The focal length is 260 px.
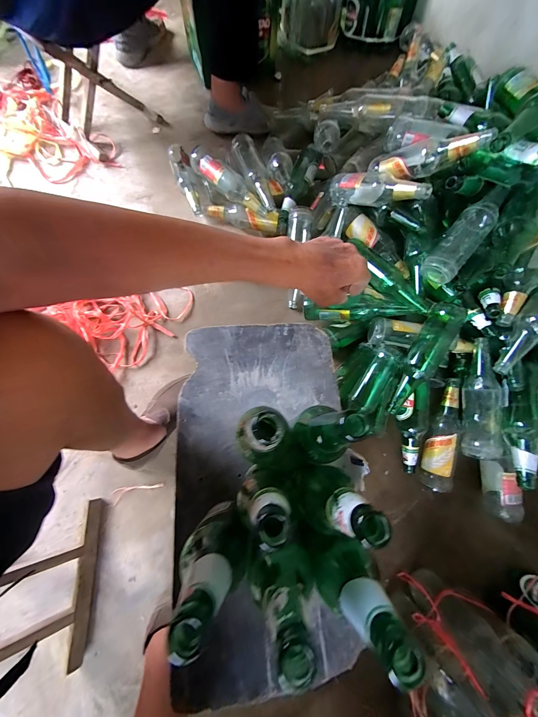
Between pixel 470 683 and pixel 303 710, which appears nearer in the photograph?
pixel 470 683

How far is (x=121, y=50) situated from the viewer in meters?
1.068

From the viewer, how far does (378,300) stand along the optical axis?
0.637m

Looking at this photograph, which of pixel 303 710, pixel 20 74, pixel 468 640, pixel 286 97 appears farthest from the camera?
pixel 286 97

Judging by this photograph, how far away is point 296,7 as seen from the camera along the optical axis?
102.9 cm

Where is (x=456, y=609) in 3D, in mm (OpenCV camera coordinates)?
(364, 488, 499)

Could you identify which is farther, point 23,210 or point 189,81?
point 189,81

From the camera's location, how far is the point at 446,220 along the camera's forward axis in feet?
2.318

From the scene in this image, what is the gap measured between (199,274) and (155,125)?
112.0cm

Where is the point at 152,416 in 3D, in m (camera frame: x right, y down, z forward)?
(-0.265, 0.132, 0.587)

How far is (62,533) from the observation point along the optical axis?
602 millimetres

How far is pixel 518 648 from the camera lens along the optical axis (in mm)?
447

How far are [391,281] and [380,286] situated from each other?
0.026 meters

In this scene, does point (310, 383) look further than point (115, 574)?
No

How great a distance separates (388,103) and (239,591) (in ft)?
3.739

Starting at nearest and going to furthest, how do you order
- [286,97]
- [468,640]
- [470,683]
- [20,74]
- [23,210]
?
[23,210] < [470,683] < [468,640] < [20,74] < [286,97]

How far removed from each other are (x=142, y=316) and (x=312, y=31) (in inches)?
55.00

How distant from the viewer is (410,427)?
635mm

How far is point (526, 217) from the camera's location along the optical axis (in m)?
0.513

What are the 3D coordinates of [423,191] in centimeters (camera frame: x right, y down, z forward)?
(32.5, -35.1, 54.1)

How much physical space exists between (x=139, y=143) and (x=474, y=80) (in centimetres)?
108.7

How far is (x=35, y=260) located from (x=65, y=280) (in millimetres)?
20

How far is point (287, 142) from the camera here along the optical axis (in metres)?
0.926
